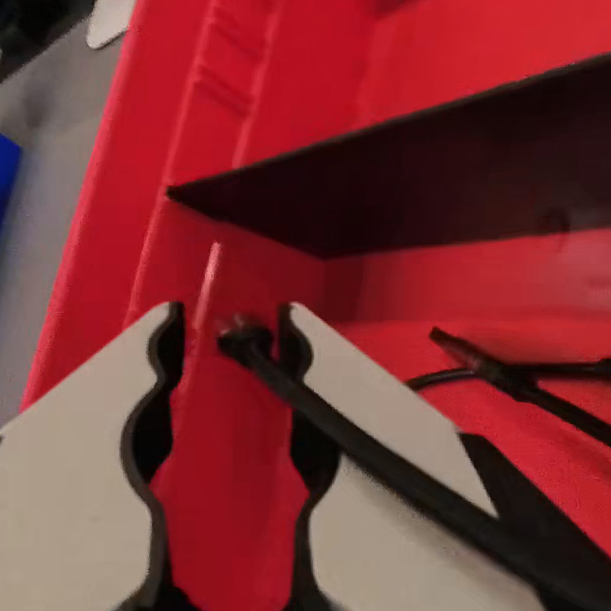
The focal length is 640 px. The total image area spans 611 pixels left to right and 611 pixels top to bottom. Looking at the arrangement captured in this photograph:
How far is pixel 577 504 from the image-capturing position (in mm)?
172

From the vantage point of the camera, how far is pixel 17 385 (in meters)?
0.439

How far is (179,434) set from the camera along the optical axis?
0.215m

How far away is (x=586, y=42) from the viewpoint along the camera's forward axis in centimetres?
22.1

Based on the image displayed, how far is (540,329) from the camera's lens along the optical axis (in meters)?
0.196

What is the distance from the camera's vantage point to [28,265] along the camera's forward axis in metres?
0.495
